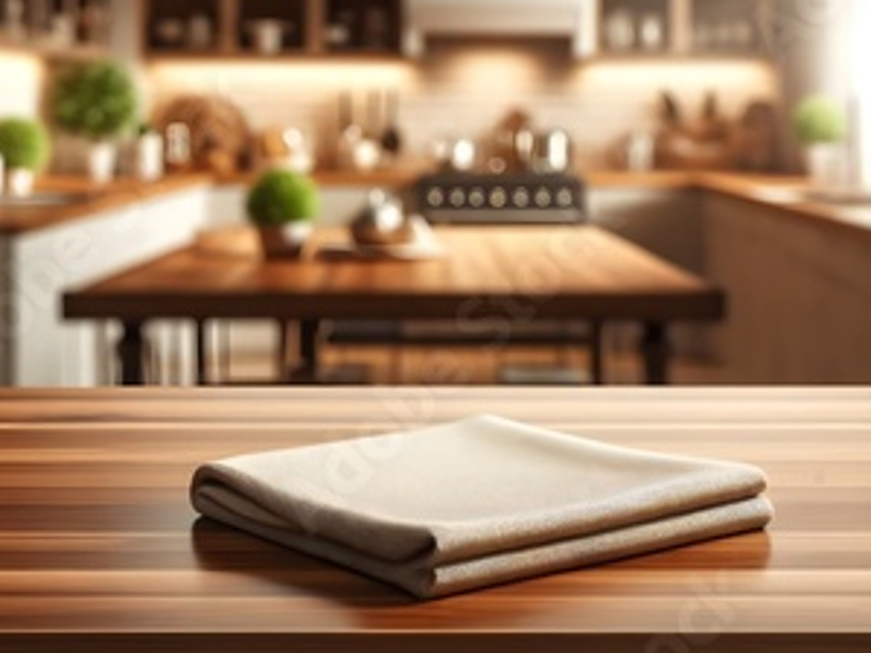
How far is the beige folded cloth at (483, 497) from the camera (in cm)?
129.6
